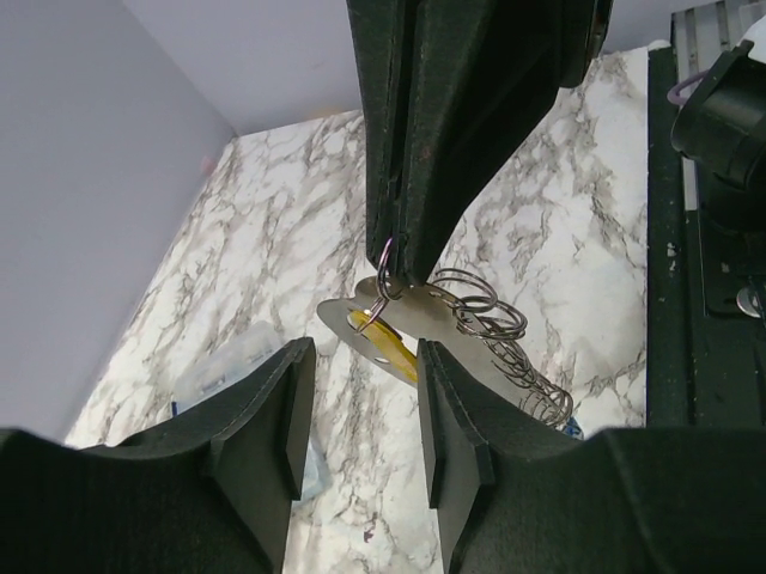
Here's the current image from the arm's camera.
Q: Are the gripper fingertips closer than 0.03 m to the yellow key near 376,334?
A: yes
